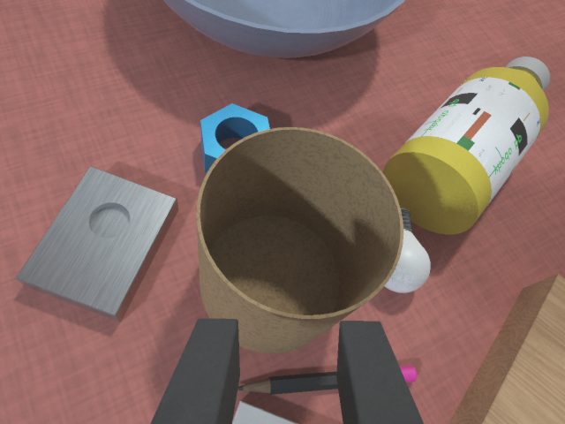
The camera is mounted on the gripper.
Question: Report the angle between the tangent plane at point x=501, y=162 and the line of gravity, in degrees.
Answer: 51 deg.

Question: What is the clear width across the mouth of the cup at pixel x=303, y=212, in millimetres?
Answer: 73 mm.

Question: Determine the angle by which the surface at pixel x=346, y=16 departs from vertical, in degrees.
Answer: 51 deg.

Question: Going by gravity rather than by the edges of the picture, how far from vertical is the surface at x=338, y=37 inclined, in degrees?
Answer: 21 deg.

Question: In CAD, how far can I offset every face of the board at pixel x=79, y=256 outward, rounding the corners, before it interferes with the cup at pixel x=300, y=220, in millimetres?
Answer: 24 mm.

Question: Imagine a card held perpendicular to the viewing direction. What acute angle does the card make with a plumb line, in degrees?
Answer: 63 deg.

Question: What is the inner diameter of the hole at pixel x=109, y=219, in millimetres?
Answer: 19 mm.

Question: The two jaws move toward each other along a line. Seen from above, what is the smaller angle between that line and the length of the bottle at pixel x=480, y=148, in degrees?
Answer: 49 deg.

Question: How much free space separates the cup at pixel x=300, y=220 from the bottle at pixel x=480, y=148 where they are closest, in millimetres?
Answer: 49 mm.

